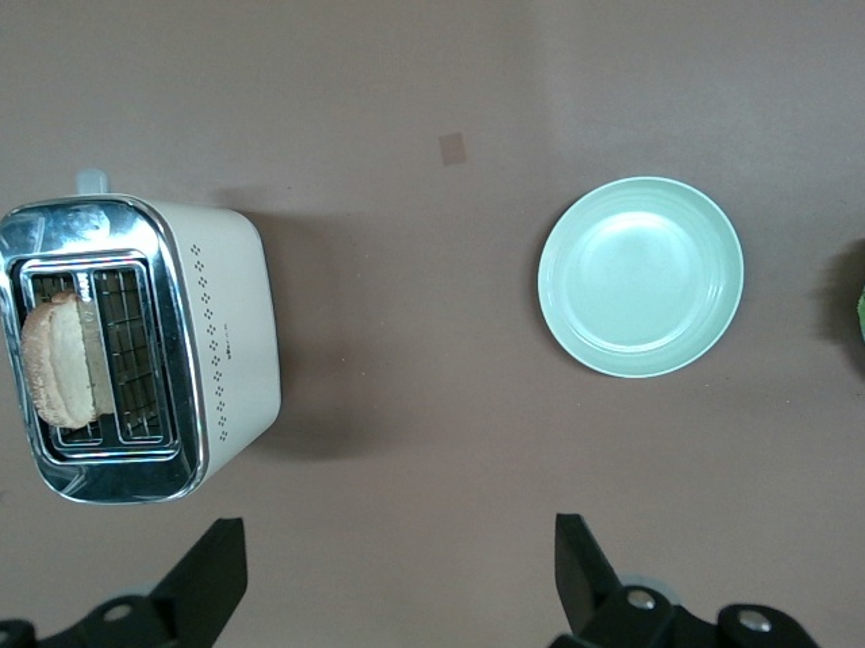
Lining the jaws up with the toaster at (169,276) requires a translation of one hundred ninety-one millimetres left and eighty-two millimetres up.
The separation between the fingertips and the blue plate at (641,277) measures four hundred forty-four millimetres.
The side-to-side move that centers the gripper on the bread at (61,340) is two hundred sixty-five millimetres left.
Looking down the gripper's axis, the fingertips are behind the bread at (61,340) by two hundred nineteen millimetres.
The forward offset of the toaster at (169,276) from the gripper's fingertips along the gripper's axis is two hundred thirty-four millimetres.
In the eye-in-hand camera, the up/down gap between the gripper's aim and the bread at (61,340) is thirty-five millimetres up.
